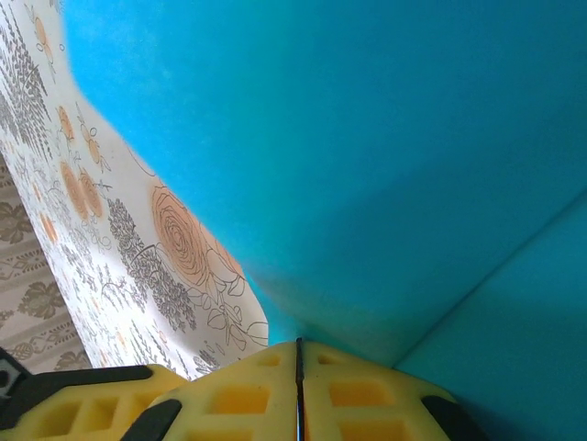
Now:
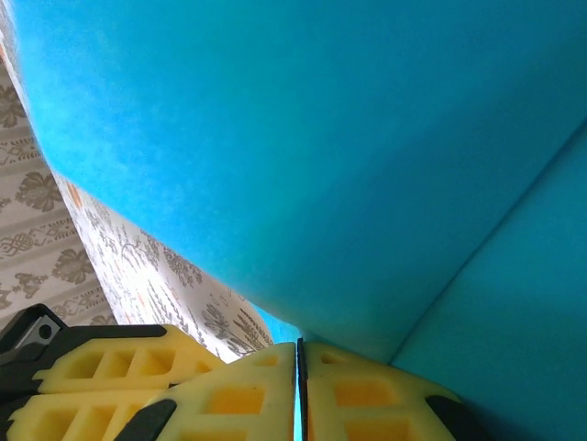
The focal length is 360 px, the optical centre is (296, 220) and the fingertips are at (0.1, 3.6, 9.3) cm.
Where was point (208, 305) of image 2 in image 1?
[201, 351]
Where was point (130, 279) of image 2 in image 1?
[110, 318]
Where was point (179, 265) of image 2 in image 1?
[170, 309]
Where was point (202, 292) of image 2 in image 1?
[195, 338]
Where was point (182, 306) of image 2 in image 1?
[170, 350]
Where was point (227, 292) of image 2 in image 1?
[225, 339]
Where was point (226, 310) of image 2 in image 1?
[221, 357]
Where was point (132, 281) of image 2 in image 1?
[112, 320]
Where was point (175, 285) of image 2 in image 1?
[164, 328]
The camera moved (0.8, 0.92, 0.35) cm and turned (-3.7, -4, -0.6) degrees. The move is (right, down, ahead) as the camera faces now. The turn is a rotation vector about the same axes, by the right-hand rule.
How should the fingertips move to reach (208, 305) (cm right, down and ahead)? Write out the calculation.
In image 1: (201, 351)
Lens distortion: small
With the camera's turn undone = (201, 351) rotated by (3.7, 4, 0.6) degrees = (228, 323)
Disparity in x = 228 - 208 = 20 px
Pixels from centre = 228 - 296 = -68 px
Depth = (focal length * move right - pixels from centre * move ahead) / disparity = (360 * 0.8 - (-68) * 0.35) / 20 = (288 - (-23.8)) / 20 = 311.8 / 20 = 15.6 cm
Right of the camera = (x - centre x) * depth / focal length = (208 - 296) * 15.6 / 360 = -3.8 cm
Down from the camera = (y - centre y) * depth / focal length = (305 - 220) * 15.6 / 360 = 3.7 cm
From the fingertips = (right, down, depth) - fingertips = (-3.8, 3.7, 15.6) - (0.1, 3.6, 9.3) = (-3.9, 0.1, 6.3) cm
If I closed now, would that point be between the fingertips? no
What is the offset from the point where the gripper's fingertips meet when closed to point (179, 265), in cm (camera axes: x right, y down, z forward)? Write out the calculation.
In image 1: (170, 309)
Lens distortion: small
With the camera's turn undone = (170, 309) rotated by (3.7, 4, 0.6) degrees = (198, 282)
Disparity in x = 198 - 179 = 19 px
Pixels from centre = 198 - 296 = -98 px
Depth = (focal length * move right - pixels from centre * move ahead) / disparity = (360 * 0.8 - (-98) * 0.35) / 19 = (288 - (-34.3)) / 19 = 322.3 / 19 = 17.0 cm
Right of the camera = (x - centre x) * depth / focal length = (179 - 296) * 17.0 / 360 = -5.5 cm
Down from the camera = (y - centre y) * depth / focal length = (265 - 220) * 17.0 / 360 = 2.1 cm
From the fingertips = (right, down, depth) - fingertips = (-5.5, 2.1, 17.0) - (0.1, 3.6, 9.3) = (-5.6, -1.5, 7.7) cm
If I closed now, would that point be between the fingertips? no
